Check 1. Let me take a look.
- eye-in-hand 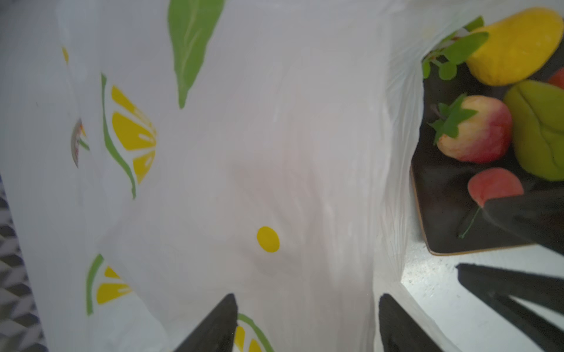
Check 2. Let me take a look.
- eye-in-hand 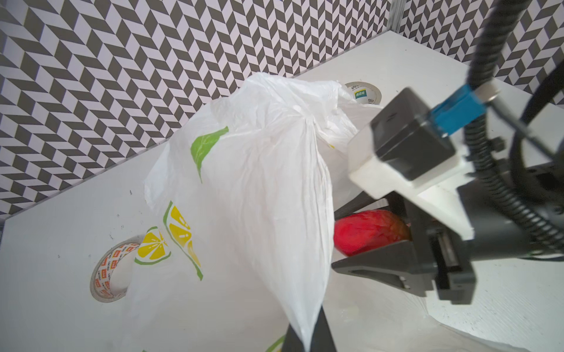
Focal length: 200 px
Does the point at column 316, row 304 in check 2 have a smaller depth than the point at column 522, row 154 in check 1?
Yes.

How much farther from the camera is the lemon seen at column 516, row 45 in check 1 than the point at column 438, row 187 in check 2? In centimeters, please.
5.5 centimeters.

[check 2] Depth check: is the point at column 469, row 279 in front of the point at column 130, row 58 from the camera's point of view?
Yes.

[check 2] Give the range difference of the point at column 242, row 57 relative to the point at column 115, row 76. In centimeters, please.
10.8 centimeters.

